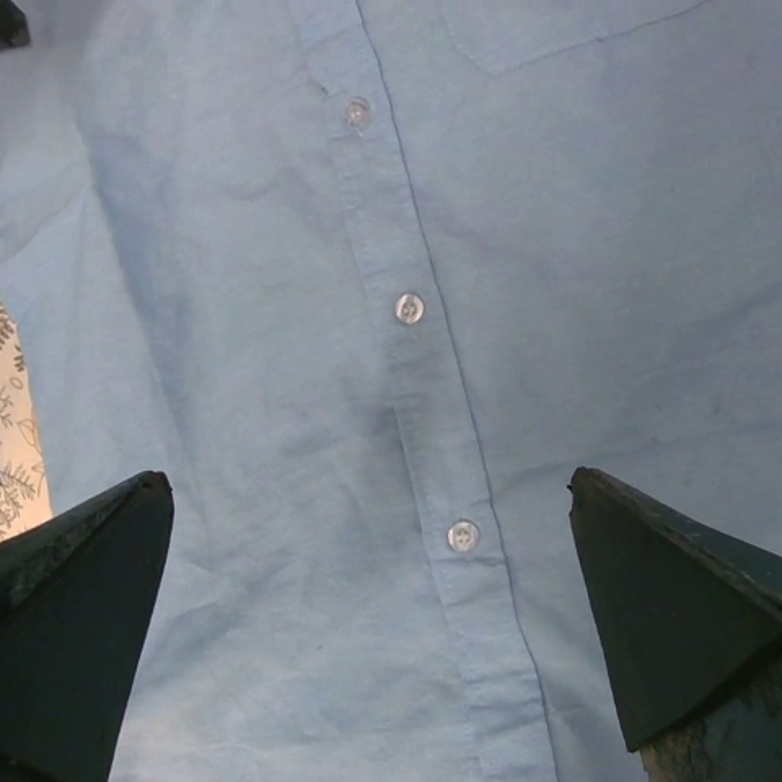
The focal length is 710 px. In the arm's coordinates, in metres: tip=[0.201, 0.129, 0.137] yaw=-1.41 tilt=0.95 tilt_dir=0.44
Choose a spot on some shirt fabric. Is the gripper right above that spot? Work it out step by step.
Shirt fabric: at (699, 202)
Going straight down, the gripper lands at: (497, 453)
Gap right in the image ≈ 0.072 m
Gap up in the image ≈ 0.088 m
Image right, in the arm's axes = (cos(yaw), sin(yaw)) = (cos(-1.41), sin(-1.41)) = (0.160, -0.987)
Image up, in the arm's axes = (-sin(yaw), cos(yaw)) = (0.987, 0.160)
Move = gap right × image right + gap up × image up = 0.072 × (0.160, -0.987) + 0.088 × (0.987, 0.160) = (0.098, -0.057) m
Goal = tip + move = (0.201, 0.129) + (0.098, -0.057) = (0.299, 0.072) m
Length of the move = √(0.098² + (-0.057)²) = 0.113 m
Lined up (within 0.02 m)? 0.113 ≥ 0.02, so no
